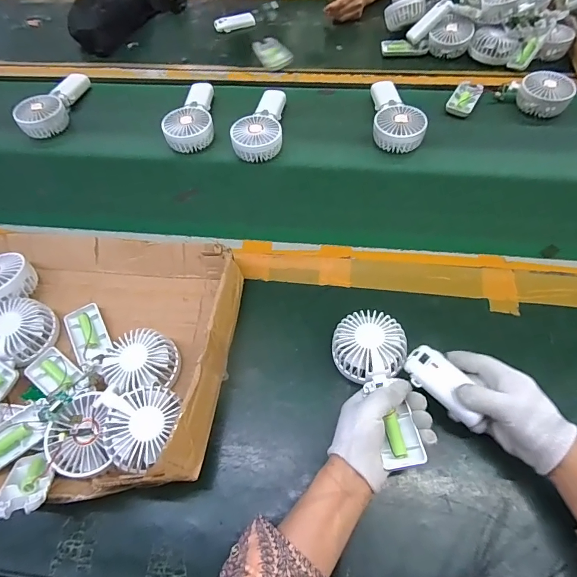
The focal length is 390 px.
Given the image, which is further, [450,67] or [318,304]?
[450,67]

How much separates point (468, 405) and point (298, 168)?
0.46 meters

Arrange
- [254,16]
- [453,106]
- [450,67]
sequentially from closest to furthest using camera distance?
[453,106] → [450,67] → [254,16]

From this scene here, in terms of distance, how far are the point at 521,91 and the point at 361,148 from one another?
1.013ft

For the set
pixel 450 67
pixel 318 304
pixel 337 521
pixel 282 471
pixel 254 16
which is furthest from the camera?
pixel 254 16

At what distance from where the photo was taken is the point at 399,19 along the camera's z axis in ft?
2.70

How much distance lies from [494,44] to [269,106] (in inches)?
18.25

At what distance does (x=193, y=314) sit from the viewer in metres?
0.54

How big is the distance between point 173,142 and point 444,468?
0.65 meters

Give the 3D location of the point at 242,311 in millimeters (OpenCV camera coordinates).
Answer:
(-63, 32, 538)

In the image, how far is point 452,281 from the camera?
0.54 metres

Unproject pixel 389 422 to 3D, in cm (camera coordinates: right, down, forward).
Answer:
(10.7, 14.1, 41.5)

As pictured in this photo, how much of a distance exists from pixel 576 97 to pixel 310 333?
0.65 metres

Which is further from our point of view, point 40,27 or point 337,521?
point 40,27

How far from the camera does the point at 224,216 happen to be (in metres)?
0.64

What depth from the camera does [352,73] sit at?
801 mm

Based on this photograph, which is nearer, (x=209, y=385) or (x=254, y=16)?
(x=209, y=385)

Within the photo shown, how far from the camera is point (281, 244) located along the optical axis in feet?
1.95

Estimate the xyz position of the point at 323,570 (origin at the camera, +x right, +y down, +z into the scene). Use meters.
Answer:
(0.032, 0.254, 0.353)

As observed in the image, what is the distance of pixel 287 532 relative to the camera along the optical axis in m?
0.37

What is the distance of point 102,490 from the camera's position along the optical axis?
0.40 metres

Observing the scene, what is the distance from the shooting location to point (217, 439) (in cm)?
46.3

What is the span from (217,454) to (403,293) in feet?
1.04
